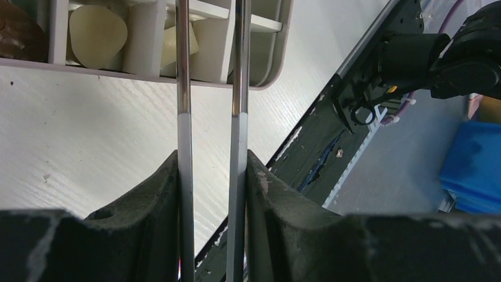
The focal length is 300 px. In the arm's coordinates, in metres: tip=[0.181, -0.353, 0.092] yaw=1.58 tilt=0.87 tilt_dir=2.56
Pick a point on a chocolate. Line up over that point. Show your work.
Chocolate: pixel (1, 26)
Where the gripper would land: (150, 125)
Error right in the picture ≈ -0.081 m
Error up in the picture ≈ 0.063 m
Picture right, in the arm's axes = (cos(yaw), sin(yaw)) = (cos(1.58), sin(1.58)) = (-0.009, 1.000)
Picture up, in the arm's axes = (-sin(yaw), cos(yaw)) = (-1.000, -0.009)
Move = error right * picture right + error up * picture up = -0.081 * (-0.009, 1.000) + 0.063 * (-1.000, -0.009) = (-0.062, -0.082) m
Target = tip + move = (0.181, -0.353) + (-0.062, -0.082) = (0.119, -0.435) m
Distance to move = sqrt((-0.062)^2 + (-0.082)^2) = 0.103 m
Lined up already (within 0.02 m)? 0.103 >= 0.02, so no
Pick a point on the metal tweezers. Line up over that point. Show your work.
Metal tweezers: pixel (239, 121)
Where the gripper would land: (150, 125)
Error right in the picture ≈ -0.010 m (measured in the arm's xy plane; from this camera angle, the point appears right of the landing spot)
Error up in the picture ≈ 0.025 m
Picture right, in the arm's axes = (cos(yaw), sin(yaw)) = (cos(1.58), sin(1.58)) = (-0.009, 1.000)
Picture up, in the arm's axes = (-sin(yaw), cos(yaw)) = (-1.000, -0.009)
Move = error right * picture right + error up * picture up = -0.010 * (-0.009, 1.000) + 0.025 * (-1.000, -0.009) = (-0.025, -0.010) m
Target = tip + move = (0.181, -0.353) + (-0.025, -0.010) = (0.156, -0.363) m
Distance to move = sqrt((-0.025)^2 + (-0.010)^2) = 0.027 m
Lined up already (within 0.02 m)? 0.027 >= 0.02, so no
